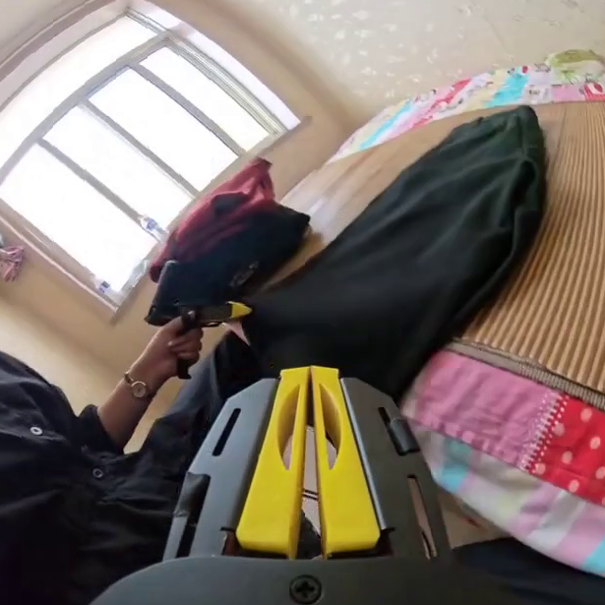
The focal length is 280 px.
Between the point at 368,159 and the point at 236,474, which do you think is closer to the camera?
the point at 236,474

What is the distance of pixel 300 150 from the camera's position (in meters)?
1.724

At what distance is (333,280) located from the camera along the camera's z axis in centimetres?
40.1

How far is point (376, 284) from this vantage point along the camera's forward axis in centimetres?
32.7

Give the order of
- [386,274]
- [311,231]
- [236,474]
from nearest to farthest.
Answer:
[236,474] → [386,274] → [311,231]

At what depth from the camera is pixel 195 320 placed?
16.23 inches

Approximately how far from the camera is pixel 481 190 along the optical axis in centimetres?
33.2

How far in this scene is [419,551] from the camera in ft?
0.136

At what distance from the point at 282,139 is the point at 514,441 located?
1952 millimetres

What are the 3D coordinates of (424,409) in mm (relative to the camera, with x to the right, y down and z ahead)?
(111, 91, 220)

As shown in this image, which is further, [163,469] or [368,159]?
[368,159]

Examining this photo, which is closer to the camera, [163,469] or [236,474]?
[236,474]

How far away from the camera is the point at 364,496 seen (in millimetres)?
57

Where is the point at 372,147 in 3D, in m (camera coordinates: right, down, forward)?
(0.261, -0.620, 1.006)

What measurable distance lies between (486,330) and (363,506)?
212 millimetres

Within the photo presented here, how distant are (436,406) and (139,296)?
1606 millimetres

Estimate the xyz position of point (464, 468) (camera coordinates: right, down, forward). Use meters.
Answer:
(0.143, 0.135, 0.183)

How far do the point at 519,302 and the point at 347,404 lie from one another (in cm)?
21.2

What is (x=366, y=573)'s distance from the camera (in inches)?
1.35

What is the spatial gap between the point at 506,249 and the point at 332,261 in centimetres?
26.8

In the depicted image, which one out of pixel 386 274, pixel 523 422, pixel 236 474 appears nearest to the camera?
pixel 236 474

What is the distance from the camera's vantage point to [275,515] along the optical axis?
5.2cm

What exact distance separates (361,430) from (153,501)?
0.936ft
